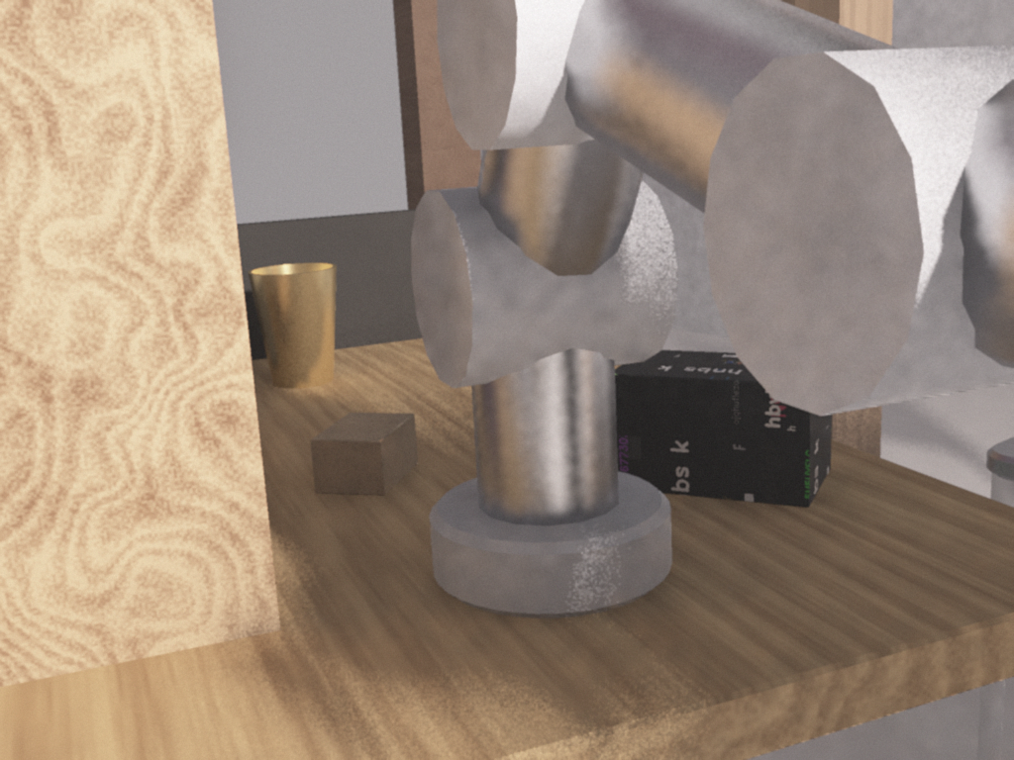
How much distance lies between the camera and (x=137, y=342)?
43.4cm

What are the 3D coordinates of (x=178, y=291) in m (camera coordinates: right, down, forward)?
(-0.130, -0.035, 0.436)

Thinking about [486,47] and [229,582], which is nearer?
[486,47]

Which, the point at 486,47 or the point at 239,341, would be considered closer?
the point at 486,47

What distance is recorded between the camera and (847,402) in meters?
0.256

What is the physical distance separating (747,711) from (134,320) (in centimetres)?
27.9

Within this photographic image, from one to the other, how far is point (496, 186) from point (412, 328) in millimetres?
670

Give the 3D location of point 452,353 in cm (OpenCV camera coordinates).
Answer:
(-2.4, -1.1, 47.5)

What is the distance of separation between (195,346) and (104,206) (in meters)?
0.064

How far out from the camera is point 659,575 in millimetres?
495

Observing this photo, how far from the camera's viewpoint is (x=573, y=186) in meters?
0.424

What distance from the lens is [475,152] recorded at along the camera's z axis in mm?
2031

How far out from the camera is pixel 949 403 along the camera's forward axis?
10.650 feet

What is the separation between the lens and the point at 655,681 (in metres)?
0.419

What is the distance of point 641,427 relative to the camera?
62.0 centimetres

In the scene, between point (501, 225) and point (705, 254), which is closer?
point (501, 225)

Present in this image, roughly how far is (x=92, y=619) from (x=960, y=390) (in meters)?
0.346
